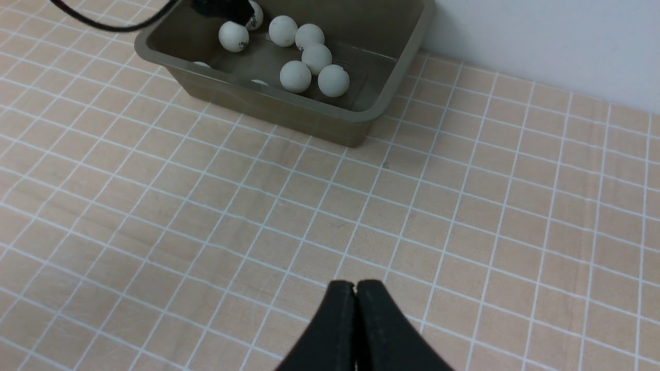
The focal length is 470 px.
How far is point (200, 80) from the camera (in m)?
0.54
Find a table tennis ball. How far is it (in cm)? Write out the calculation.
Pixel: (333, 76)
Endpoints: (317, 81), (349, 81)
Span in pixels = 349 - 317 = 32 px
True span ≈ 3.9 cm
Depth = focal length × true span / span in pixels = 470 × 3.9 / 32 = 57.3 cm
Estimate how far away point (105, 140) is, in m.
0.57
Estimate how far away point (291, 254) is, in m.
0.49
